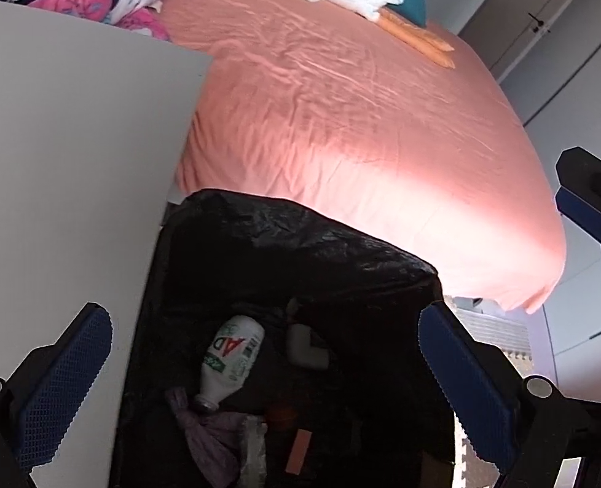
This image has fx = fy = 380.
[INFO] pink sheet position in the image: column 359, row 114
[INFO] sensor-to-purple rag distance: 16.5 inches
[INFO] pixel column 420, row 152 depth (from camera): 38.5 inches
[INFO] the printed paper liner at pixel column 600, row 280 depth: not in frame
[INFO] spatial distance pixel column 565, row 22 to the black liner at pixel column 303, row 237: 102.5 inches
